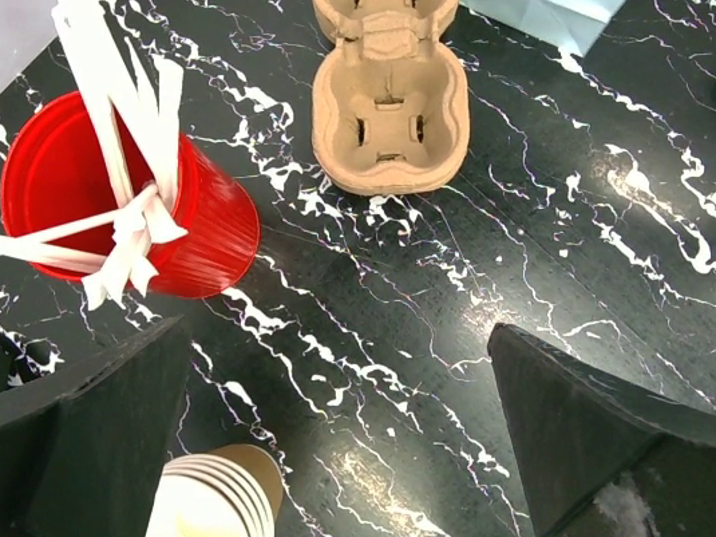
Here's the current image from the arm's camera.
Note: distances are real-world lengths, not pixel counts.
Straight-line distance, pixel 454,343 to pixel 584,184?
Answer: 15.9 centimeters
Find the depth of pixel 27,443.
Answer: 7.2 centimeters
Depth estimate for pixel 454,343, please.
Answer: 40.0 centimeters
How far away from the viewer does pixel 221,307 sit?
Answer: 41.7 centimeters
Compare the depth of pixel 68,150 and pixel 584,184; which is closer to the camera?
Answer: Pixel 68,150
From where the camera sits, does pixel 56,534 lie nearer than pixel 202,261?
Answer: Yes
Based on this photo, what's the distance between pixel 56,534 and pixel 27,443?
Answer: 1.9 centimeters
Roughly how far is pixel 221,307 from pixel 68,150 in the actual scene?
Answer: 16.2 centimeters
